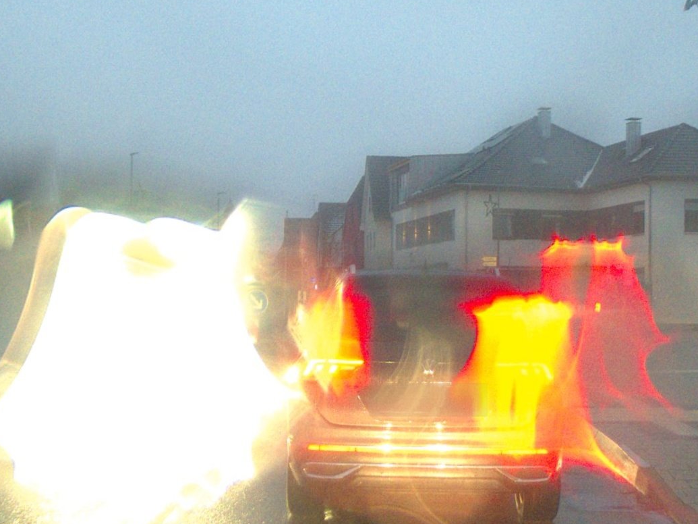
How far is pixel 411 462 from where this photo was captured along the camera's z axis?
20.9ft

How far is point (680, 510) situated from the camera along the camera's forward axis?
24.8 ft

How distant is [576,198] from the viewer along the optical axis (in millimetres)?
64633

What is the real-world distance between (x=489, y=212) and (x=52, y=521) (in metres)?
57.7

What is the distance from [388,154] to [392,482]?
1851 mm

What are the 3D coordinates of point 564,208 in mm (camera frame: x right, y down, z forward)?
(12746, -2983, 64391)

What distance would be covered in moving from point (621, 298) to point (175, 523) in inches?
2064

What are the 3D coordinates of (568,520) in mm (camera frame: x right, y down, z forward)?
(1319, 1478, 6475)

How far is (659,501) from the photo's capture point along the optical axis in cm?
799

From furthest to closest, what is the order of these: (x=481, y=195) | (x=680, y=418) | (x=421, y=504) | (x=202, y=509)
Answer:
(x=481, y=195) > (x=680, y=418) > (x=202, y=509) > (x=421, y=504)

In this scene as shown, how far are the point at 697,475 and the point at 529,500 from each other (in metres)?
2.01

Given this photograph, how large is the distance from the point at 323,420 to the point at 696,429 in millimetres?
5222

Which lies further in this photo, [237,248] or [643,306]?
[643,306]

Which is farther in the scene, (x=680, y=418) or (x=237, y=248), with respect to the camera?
(x=237, y=248)

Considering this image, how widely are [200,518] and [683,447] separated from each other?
440cm

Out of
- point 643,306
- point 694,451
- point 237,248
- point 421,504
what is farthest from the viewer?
point 643,306

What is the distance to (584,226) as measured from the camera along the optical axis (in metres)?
64.4

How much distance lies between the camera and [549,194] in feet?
211

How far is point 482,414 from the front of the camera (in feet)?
21.2

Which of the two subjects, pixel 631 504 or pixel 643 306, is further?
pixel 643 306

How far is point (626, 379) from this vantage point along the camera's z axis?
16.2 metres

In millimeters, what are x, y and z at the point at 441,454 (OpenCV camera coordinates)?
(541, 1075, 6347)

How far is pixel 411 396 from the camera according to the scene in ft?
21.2
